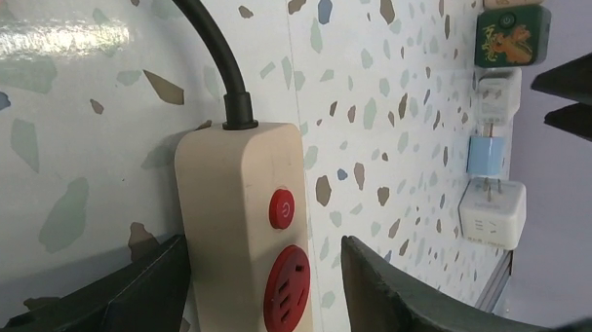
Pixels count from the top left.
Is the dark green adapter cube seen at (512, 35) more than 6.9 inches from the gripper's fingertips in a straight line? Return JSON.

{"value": true}

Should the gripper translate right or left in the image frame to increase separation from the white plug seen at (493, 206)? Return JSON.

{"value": "left"}

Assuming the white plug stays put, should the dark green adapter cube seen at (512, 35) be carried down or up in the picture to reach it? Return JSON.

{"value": "down"}

